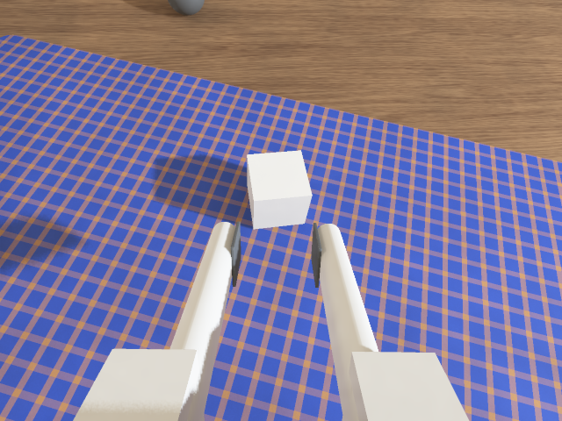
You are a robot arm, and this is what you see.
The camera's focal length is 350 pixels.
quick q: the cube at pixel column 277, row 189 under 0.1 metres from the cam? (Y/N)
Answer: N
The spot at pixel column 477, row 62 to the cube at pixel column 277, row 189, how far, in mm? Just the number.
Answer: 319
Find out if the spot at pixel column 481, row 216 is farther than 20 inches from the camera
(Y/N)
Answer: N
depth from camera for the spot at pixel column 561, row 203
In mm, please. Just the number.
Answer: 310
